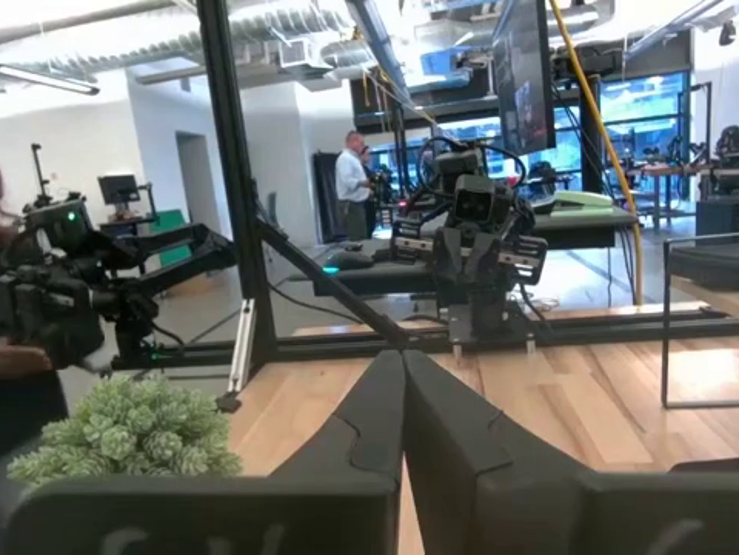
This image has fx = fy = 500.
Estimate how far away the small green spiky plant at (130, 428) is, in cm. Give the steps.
True size ≈ 13.3 cm
Endpoints: (43, 434), (227, 422)
Size in pixels = √((227 − 43)² + (434 − 422)²) = 184 px
Distance from the camera = focal length × true size ÷ size in pixels = 500 × 13.3 ÷ 184 = 36.1 cm
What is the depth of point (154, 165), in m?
5.006
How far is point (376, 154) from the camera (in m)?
4.901
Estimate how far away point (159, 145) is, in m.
5.021
